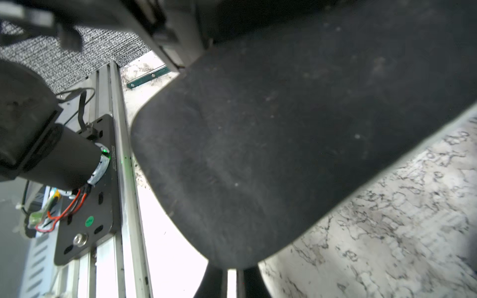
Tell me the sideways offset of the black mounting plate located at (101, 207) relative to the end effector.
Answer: 15.1 centimetres left, approximately.
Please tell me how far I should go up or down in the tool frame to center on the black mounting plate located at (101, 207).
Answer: Shift 5.9 centimetres down.
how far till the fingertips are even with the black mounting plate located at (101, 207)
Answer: About 7.8 centimetres.
